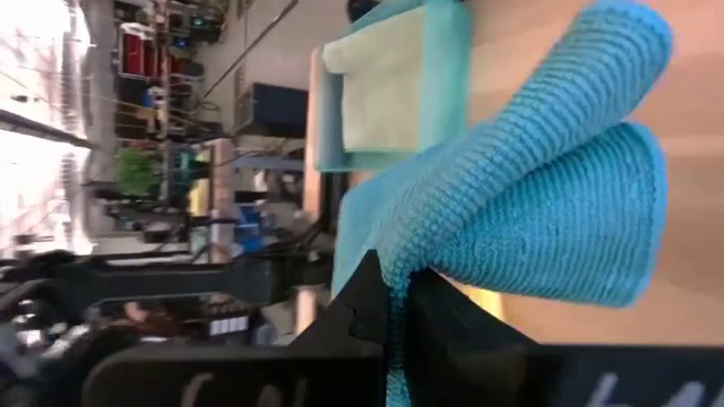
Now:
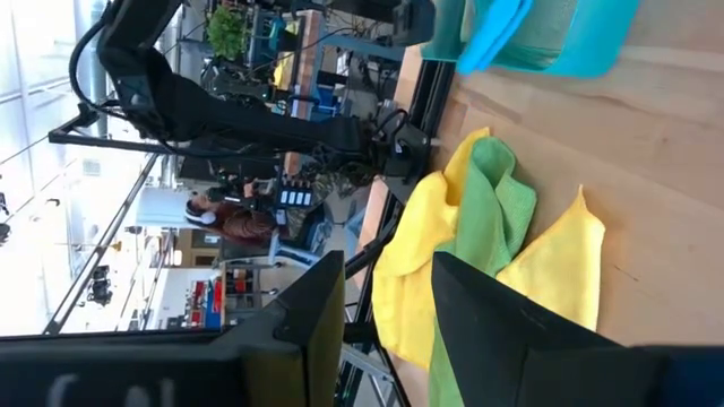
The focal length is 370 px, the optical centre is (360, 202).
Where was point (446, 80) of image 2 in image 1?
[343, 187]
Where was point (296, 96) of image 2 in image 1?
[215, 220]
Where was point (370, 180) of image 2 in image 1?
[295, 291]
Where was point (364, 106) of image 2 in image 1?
[286, 216]
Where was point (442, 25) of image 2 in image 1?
[329, 141]
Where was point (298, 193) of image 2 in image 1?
[230, 320]
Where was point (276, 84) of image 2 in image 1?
[193, 211]
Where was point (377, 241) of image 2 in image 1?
hidden
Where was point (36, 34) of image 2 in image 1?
out of view
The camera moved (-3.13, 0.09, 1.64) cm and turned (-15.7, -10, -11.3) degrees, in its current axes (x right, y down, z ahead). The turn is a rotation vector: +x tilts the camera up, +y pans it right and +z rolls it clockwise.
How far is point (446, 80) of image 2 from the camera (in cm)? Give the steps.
Same point in image 1: (343, 187)
Lens distortion: small
With the camera's turn undone = (343, 187) rotated by (15.7, 10, 11.3) degrees = (423, 85)
Shift in x = 423 - 446 = -23 px
Pixels from centre = 423 - 360 = 63 px
Depth = (focal length * move right - pixels from centre * move ahead) / shift = (370 * (-3.13) - 63 * 1.64) / (-23) = (-1158.1 - 103.32) / (-23) = -1261.42 / (-23) = 54.8 cm
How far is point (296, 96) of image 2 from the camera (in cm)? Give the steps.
Same point in image 1: (215, 220)
Lens distortion: small
With the camera's turn undone = (215, 220) rotated by (15.7, 10, 11.3) degrees = (291, 97)
Shift in x = 291 - 296 = -5 px, too small to triangulate
Estimated depth ~ 180.6 cm
